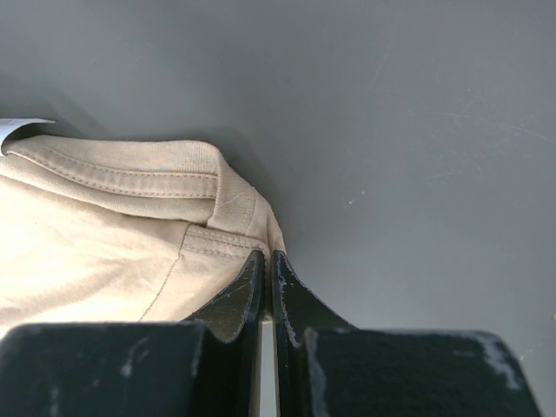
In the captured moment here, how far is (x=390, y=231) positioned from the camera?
0.144 meters

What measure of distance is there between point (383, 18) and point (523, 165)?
0.075m

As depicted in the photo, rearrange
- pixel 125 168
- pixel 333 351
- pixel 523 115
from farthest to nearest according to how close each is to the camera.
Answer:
pixel 125 168
pixel 523 115
pixel 333 351

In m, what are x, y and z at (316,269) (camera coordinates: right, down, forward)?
(0.018, 0.027, 0.157)

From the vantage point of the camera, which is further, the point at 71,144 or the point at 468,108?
the point at 71,144

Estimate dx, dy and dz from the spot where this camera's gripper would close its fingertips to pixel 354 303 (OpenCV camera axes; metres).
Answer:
(0.039, 0.023, 0.011)

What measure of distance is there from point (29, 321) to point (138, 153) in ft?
0.408

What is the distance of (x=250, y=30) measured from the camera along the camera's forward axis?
0.127 meters

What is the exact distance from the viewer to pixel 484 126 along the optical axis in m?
0.123

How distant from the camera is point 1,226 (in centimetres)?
16.5

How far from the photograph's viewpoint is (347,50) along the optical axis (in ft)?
0.404

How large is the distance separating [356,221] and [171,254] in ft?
0.268

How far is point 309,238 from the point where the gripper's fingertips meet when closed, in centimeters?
2.0

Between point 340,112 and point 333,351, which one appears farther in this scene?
point 340,112

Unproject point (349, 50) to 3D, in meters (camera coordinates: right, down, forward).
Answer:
(0.026, -0.058, 0.123)

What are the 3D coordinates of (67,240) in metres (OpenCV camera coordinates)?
(-0.100, 0.014, 0.160)

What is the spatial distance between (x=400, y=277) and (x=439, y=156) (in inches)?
2.16

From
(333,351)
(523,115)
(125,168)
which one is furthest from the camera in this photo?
(125,168)

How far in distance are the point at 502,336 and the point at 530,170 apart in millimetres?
76

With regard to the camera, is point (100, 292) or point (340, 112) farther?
point (100, 292)

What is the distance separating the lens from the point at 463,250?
0.462 ft

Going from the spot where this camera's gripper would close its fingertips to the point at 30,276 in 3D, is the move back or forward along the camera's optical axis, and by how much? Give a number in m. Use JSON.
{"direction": "forward", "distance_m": 0.028}

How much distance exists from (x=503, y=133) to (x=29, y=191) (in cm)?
19.3

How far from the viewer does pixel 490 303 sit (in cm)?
14.7

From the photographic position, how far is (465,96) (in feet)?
0.397

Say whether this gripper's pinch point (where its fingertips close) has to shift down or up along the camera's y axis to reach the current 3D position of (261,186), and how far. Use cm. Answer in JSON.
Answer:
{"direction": "up", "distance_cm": 3.1}

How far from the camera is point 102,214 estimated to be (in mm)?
148
